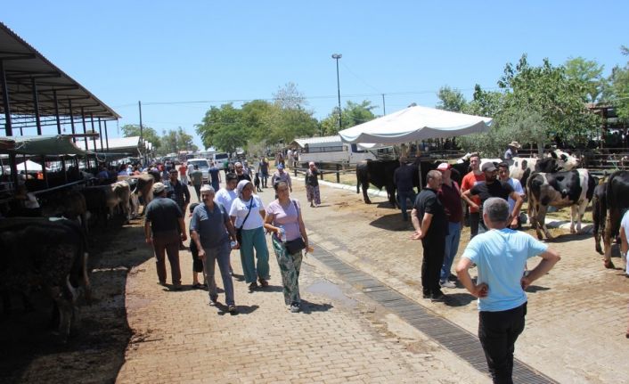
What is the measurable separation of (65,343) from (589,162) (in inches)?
898

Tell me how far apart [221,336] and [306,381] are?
5.64 ft

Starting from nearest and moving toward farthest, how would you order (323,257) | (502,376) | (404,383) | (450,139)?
1. (502,376)
2. (404,383)
3. (323,257)
4. (450,139)

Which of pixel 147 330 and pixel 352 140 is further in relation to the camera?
pixel 352 140

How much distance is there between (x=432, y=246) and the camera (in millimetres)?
7316

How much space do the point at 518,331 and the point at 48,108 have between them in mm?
26535

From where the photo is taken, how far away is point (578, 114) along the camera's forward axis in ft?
88.6

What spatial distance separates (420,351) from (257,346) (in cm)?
181

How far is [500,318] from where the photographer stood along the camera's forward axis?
398 centimetres

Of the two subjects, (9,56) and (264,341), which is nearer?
(264,341)

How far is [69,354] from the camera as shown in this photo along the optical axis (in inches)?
237

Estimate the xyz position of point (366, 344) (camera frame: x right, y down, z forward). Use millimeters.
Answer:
(590, 1724, 6152)

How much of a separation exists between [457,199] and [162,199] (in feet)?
15.0

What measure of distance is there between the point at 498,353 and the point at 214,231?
4425 millimetres

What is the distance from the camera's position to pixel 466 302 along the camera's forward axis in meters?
7.47

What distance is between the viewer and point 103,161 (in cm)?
2888

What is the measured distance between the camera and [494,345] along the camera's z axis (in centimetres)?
402

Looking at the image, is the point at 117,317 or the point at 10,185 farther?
the point at 10,185

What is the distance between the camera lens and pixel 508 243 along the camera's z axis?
3.99 metres

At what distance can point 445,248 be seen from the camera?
8125 millimetres

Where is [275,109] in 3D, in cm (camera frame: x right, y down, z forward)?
(-520, -1112, 7294)

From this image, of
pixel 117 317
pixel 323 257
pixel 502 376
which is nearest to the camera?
pixel 502 376

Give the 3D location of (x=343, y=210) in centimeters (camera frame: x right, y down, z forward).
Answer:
(94, 61, 1766)
